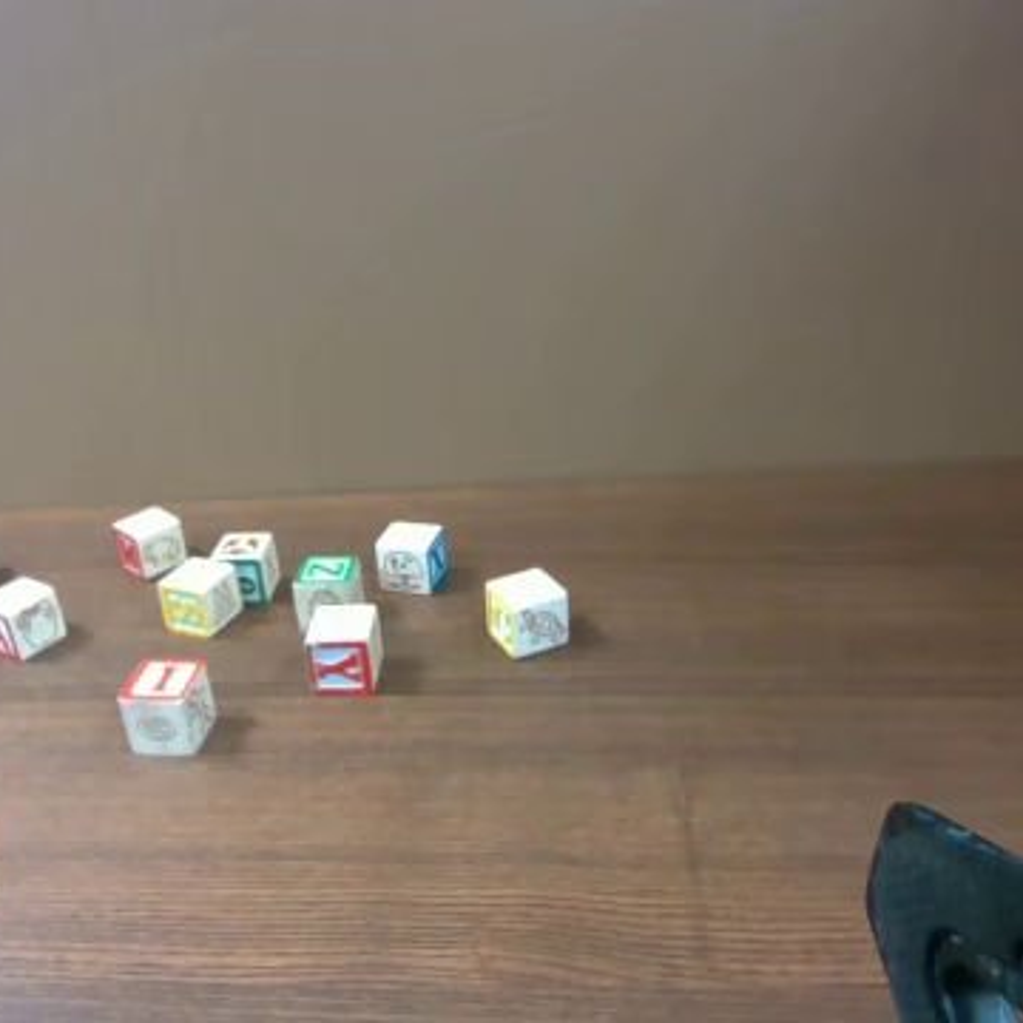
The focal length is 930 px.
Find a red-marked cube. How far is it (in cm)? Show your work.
Location: (166, 706)
Endpoints: (120, 707), (214, 707)
Apparent span = 214 − 120 = 94 px
True span ≈ 3.9 cm
Distance from the camera = focal length × true span / apparent span = 930 × 3.9 / 94 = 38.6 cm
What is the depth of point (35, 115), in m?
0.55
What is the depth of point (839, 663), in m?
0.42
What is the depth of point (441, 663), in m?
0.45
